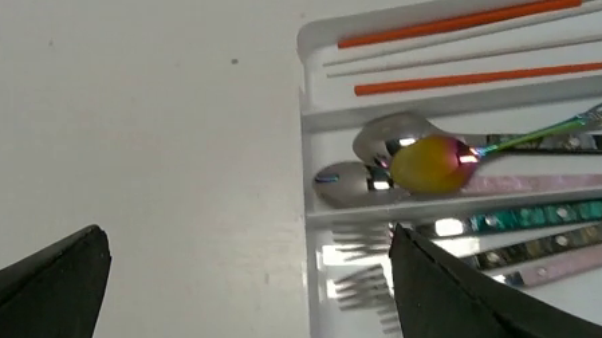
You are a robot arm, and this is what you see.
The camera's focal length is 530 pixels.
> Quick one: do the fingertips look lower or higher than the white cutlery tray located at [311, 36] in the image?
lower
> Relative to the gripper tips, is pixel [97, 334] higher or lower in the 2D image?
lower
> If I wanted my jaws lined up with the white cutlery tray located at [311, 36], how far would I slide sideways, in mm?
right: 38 mm
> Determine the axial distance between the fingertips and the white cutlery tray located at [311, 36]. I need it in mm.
287 mm
